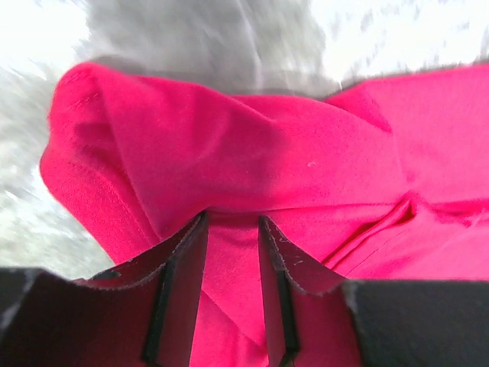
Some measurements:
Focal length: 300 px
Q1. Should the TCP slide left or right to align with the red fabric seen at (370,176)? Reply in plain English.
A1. Compared with the jaws, the red fabric is off to the right.

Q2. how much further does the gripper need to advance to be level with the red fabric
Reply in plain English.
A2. The fingertips would come level with the red fabric after a forward move of 2.4 cm.

